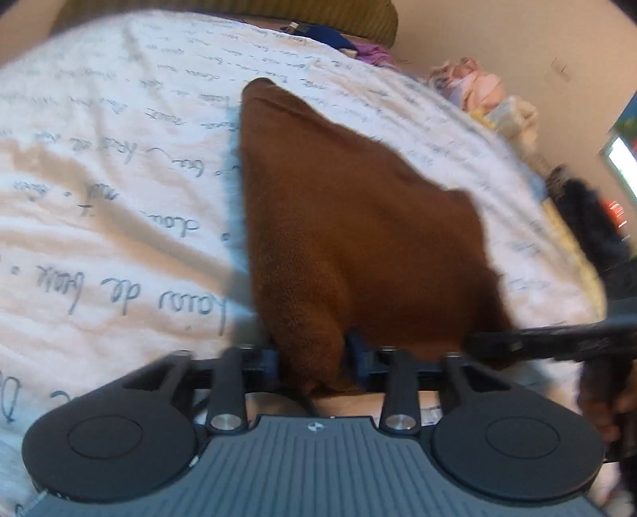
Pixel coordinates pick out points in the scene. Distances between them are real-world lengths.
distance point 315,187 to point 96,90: 27 cm.
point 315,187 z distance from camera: 19 cm.
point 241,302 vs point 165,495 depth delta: 12 cm.
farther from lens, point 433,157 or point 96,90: Point 433,157.
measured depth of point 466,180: 40 cm.
